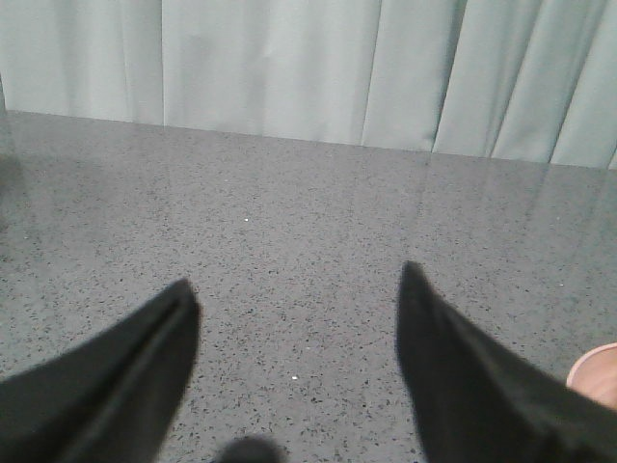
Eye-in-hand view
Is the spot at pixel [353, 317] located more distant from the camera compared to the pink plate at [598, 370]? yes
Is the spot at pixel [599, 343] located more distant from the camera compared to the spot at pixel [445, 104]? no
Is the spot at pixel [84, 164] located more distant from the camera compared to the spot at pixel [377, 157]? no
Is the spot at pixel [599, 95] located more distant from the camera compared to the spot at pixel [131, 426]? yes
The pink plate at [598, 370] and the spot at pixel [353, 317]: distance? Estimated: 175 mm.
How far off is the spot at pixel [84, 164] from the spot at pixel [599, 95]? Best guess: 737 mm.
